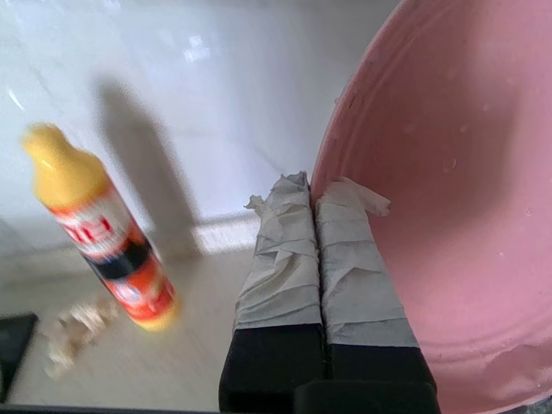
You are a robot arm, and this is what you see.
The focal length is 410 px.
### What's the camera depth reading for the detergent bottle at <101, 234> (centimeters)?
approximately 34.4cm

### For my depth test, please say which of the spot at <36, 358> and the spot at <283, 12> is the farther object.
the spot at <36, 358>

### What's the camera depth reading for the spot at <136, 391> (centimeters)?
approximately 39.0cm

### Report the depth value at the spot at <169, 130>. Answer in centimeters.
approximately 42.5cm

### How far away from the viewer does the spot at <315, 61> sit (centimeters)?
approximately 38.5cm

